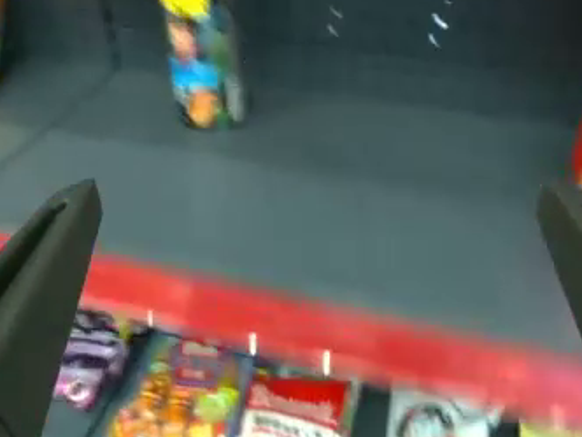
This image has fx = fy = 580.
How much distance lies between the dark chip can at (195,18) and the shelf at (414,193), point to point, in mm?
Somewhere around 232 millimetres.
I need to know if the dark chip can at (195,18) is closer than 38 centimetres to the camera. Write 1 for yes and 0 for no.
0
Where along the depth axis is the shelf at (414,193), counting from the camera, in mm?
About 478 millimetres.
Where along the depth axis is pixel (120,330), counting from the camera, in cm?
Pixel (120,330) sits about 85.4 centimetres away.
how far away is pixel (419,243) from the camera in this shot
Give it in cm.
That's 43.0 centimetres.
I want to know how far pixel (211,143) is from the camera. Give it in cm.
That's 53.7 centimetres.
